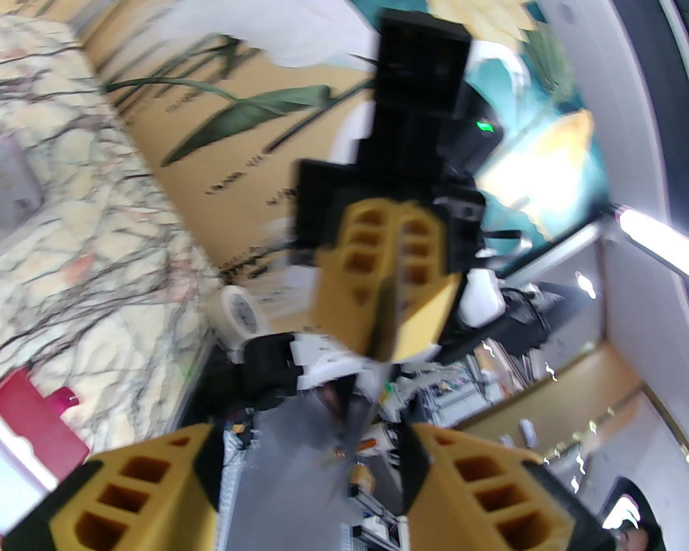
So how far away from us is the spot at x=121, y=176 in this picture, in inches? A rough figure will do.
about 21 in
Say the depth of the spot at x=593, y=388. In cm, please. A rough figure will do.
about 232 cm
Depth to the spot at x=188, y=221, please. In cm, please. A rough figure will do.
about 70 cm
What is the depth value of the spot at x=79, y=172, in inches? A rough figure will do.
about 17 in
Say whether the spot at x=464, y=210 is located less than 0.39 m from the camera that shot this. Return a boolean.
true
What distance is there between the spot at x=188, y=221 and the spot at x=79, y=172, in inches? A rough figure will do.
about 12 in
